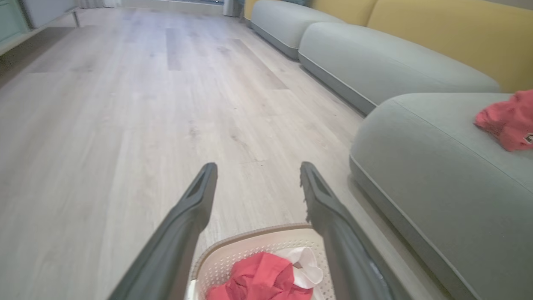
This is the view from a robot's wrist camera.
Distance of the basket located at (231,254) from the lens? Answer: 17.0 in
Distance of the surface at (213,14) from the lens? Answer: 129.3 in
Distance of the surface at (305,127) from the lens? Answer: 42.5 in
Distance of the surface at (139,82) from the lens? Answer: 46.2 in
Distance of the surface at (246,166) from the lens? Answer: 31.3 in
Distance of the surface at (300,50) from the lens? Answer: 68.5 in
